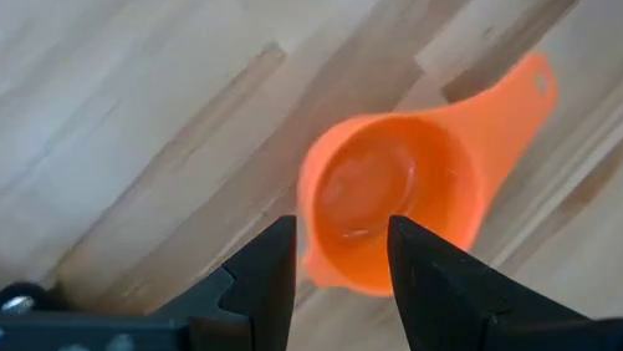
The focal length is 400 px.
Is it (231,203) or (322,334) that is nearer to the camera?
(231,203)

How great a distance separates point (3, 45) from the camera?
0.166 metres

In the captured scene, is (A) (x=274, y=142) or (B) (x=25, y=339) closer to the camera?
(B) (x=25, y=339)

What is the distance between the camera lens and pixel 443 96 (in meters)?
0.215

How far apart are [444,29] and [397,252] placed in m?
0.153

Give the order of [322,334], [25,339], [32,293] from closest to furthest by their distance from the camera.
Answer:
[25,339]
[32,293]
[322,334]

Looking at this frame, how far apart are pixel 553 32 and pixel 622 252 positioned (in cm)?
15.6

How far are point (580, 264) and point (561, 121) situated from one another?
98 mm

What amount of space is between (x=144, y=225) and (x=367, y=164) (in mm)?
114

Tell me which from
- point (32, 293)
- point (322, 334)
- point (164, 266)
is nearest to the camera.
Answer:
point (32, 293)

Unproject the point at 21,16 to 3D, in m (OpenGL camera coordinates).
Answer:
(-0.122, 0.067, -0.166)

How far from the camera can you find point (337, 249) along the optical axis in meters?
0.196

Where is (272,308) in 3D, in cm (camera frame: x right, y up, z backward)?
(-0.7, -2.3, -7.0)

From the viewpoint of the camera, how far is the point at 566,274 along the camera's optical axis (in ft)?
0.858

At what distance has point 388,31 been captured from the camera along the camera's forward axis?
0.201 m

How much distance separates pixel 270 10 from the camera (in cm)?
18.7

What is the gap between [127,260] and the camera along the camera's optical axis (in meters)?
0.197

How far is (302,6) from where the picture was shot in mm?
190

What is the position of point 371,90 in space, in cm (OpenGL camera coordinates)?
(3.1, 4.4, -20.6)

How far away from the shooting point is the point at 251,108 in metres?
0.195

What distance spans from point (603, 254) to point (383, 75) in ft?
0.644

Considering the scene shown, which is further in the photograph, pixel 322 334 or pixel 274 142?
pixel 322 334

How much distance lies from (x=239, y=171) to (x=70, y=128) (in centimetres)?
7.8
